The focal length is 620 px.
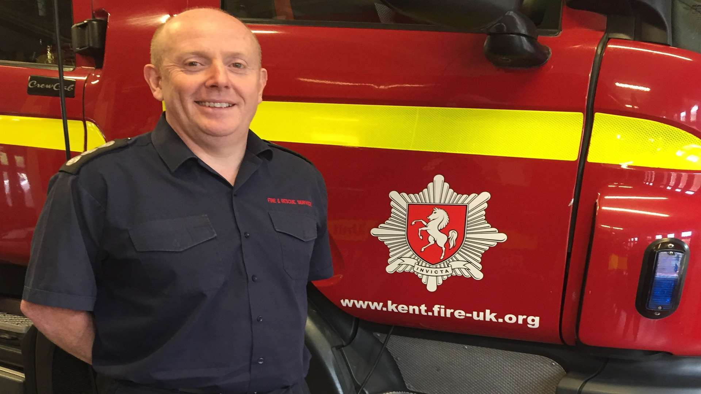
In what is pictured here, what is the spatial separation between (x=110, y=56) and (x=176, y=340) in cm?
103

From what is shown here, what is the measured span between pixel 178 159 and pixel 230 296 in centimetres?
31

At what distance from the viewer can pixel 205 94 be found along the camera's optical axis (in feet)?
4.41

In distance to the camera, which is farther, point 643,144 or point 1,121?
point 1,121

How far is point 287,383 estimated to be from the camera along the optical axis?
4.63 ft

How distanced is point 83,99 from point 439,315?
4.17ft

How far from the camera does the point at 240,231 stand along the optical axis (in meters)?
1.35

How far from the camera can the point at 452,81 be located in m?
1.62

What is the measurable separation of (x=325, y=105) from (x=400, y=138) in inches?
9.2

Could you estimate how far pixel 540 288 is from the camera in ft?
5.20

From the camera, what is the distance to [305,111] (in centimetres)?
175

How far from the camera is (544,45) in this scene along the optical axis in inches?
61.4

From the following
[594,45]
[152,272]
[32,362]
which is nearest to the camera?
[152,272]

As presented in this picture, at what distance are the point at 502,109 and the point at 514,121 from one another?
42 millimetres

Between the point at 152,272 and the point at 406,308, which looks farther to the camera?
the point at 406,308

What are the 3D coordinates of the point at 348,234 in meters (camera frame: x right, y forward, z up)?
(-0.01, 1.74, -0.11)

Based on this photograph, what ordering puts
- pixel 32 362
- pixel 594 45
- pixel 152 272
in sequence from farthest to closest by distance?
pixel 32 362, pixel 594 45, pixel 152 272

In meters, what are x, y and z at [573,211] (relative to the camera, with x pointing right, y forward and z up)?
(0.56, 1.54, -0.04)

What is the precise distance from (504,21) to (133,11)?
3.77 ft

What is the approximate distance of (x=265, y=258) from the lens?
54.5 inches

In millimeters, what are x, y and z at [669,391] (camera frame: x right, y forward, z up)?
(790, 1529, -482)

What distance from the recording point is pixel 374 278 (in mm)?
1716
